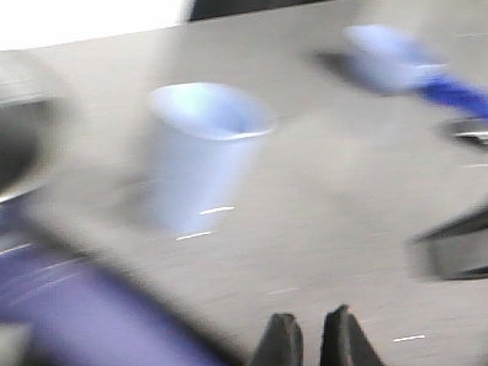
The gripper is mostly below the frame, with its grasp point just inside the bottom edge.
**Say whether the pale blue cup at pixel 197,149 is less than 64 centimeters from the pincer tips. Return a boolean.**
true

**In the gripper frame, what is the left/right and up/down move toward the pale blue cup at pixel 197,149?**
8.4 centimeters to the left, 6.5 centimeters down

